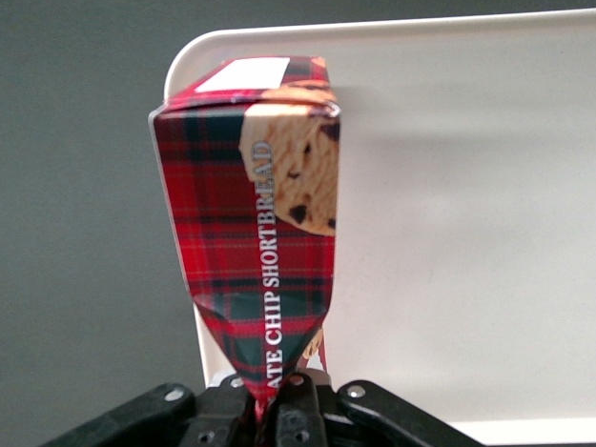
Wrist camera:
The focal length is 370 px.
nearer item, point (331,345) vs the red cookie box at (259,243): red cookie box at (259,243)
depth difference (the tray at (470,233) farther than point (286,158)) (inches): 4.5
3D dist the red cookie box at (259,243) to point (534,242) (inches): 6.7
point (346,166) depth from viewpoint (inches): 7.3
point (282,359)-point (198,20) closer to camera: point (282,359)
